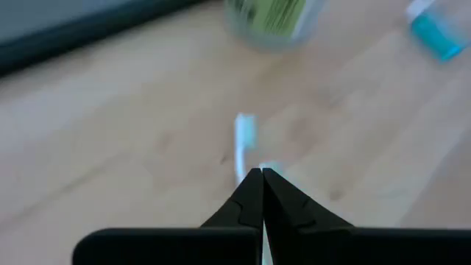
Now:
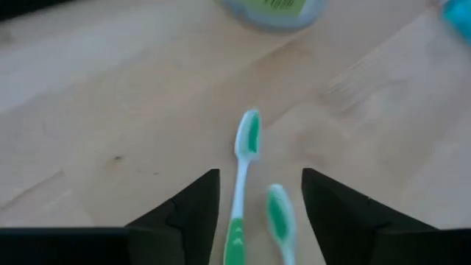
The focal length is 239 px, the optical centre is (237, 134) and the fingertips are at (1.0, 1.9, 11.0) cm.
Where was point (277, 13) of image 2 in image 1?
[275, 37]
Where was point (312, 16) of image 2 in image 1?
[302, 37]
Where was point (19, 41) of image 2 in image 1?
[97, 63]
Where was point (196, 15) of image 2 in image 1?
[214, 40]
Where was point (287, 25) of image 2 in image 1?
[282, 45]
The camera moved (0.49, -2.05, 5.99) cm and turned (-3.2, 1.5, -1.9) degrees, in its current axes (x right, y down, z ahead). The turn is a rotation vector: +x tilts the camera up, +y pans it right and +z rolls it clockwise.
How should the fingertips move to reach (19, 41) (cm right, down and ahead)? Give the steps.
Same point in image 1: (97, 63)
Lens distortion: small
With the camera's turn undone = (97, 63) rotated by (3.2, -1.5, 1.9) degrees = (88, 42)
Shift in x = 88 − 19 = 69 px
Pixels from centre = 88 − 237 = -149 px
Depth = (focal length × move right − pixels from centre × move ahead) ÷ shift = (239 × 0.49 − (-149) × 5.99) ÷ 69 = (117.11 − (-892.51)) ÷ 69 = 1009.62 ÷ 69 = 14.6 cm
Right of the camera ≈ -13.5 cm
Down from the camera ≈ -5.8 cm
From the fingertips = (right, down, depth) − fingertips = (-13.5, -5.8, 14.6) − (1.0, 1.9, 11.0) = (-14.5, -7.7, 3.6) cm
Would closing now pinch that exact spot? no
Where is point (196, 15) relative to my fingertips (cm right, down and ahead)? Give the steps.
Same point in image 1: (214, 40)
Lens distortion: small
With the camera's turn undone = (214, 40) rotated by (3.2, -1.5, 1.9) degrees = (210, 23)
Shift in x = 210 − 196 = 14 px
Pixels from centre = 210 − 237 = -27 px
Depth = (focal length × move right − pixels from centre × move ahead) ÷ shift = (239 × 0.49 − (-27) × 5.99) ÷ 14 = (117.11 − (-161.73)) ÷ 14 = 278.84 ÷ 14 = 19.9 cm
Right of the camera ≈ -3.4 cm
Down from the camera ≈ -10.1 cm
From the fingertips = (right, down, depth) − fingertips = (-3.4, -10.1, 19.9) − (1.0, 1.9, 11.0) = (-4.4, -12.0, 8.9) cm
Would closing now pinch that exact spot? no
